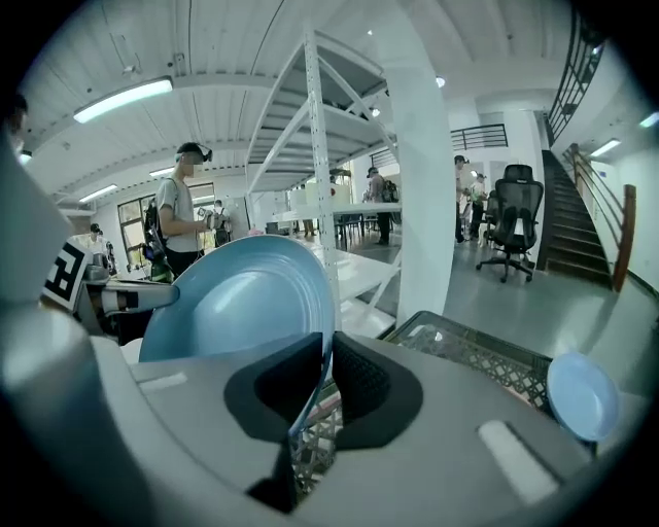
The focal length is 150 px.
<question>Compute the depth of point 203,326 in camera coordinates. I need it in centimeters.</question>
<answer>15.9</answer>
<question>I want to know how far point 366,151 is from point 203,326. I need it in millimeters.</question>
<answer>1228</answer>
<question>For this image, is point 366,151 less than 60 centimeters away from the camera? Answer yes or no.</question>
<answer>no</answer>
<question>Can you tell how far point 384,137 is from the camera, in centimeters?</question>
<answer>64.8</answer>
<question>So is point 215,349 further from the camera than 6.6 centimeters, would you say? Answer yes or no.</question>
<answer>yes</answer>
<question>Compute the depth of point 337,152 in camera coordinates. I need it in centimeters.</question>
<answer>102.4</answer>
